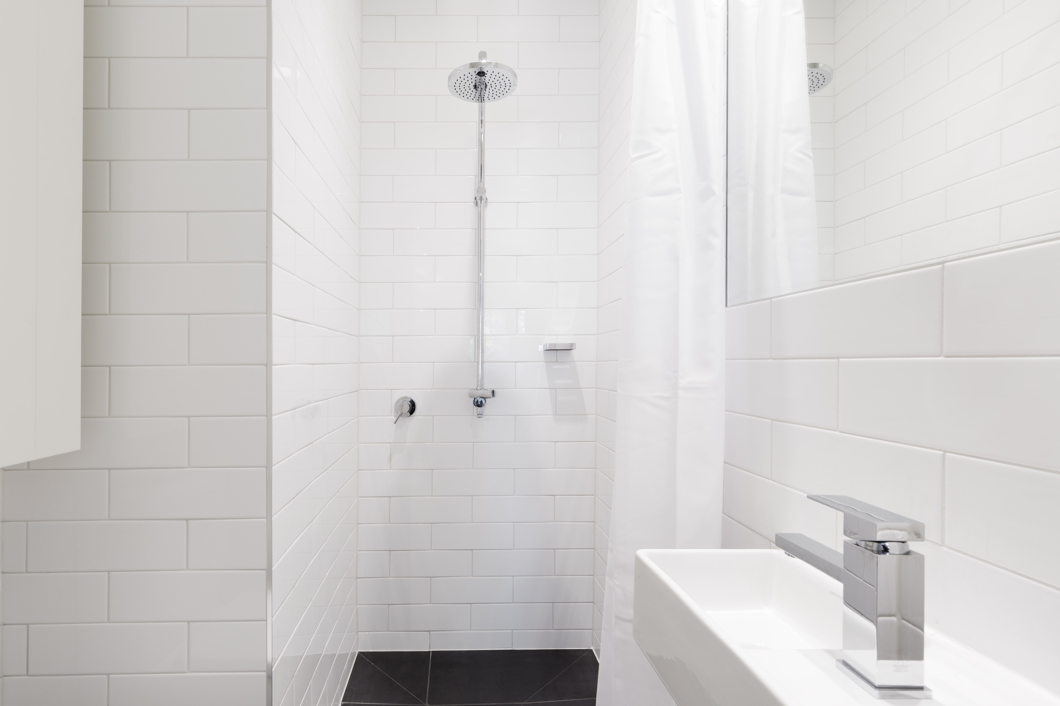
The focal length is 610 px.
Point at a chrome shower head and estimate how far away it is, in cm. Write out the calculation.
Pixel: (481, 80)
Edge pixels: (448, 83), (515, 78)
Apparent size = sqrt((515 - 448)^2 + (83 - 78)^2) = 67 px
Actual size ≈ 22.8 cm
Depth = focal length * actual size / apparent size = 610 * 22.8 / 67 = 207.6 cm
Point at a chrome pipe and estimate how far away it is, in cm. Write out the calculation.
Pixel: (481, 240)
Edge pixels: (481, 386), (485, 81)
Apparent size = sqrt((485 - 481)^2 + (386 - 81)^2) = 305 px
Actual size ≈ 116.0 cm
Depth = focal length * actual size / apparent size = 610 * 116.0 / 305 = 232.0 cm
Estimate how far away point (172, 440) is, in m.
1.390
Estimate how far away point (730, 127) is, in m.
1.458
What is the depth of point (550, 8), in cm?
243.4
